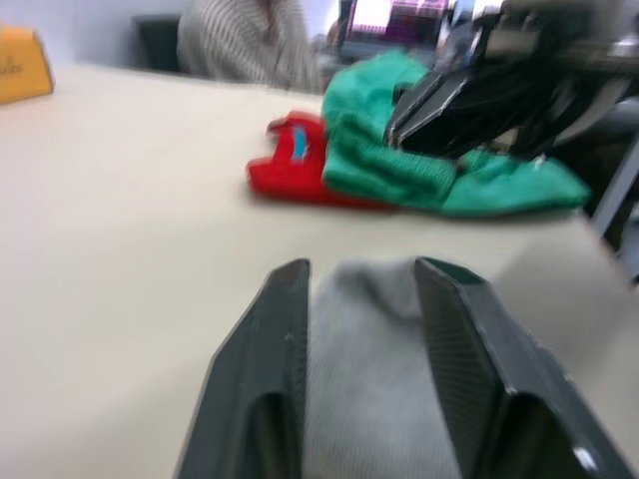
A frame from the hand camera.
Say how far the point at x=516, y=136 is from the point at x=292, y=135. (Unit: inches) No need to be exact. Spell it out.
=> ten inches
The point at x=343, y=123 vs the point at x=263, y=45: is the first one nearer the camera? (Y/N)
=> Y
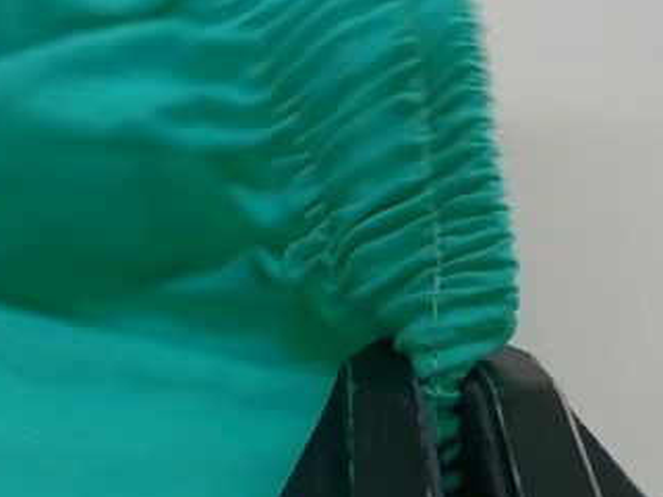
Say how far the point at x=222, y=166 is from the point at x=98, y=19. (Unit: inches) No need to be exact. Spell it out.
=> one inch
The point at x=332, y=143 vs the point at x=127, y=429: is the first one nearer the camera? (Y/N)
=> Y
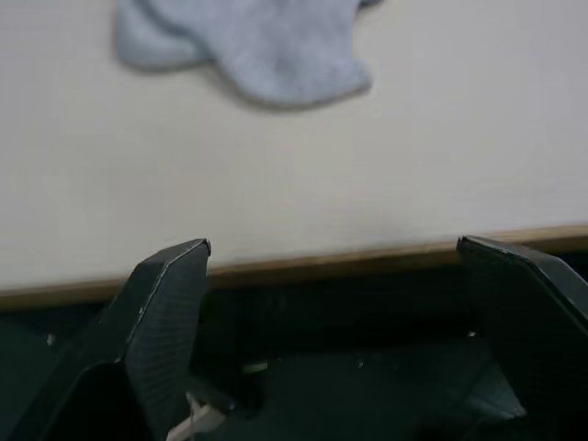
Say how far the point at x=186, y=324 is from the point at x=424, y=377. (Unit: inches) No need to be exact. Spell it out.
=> thirty-four inches
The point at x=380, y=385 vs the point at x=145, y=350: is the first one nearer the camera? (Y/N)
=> N
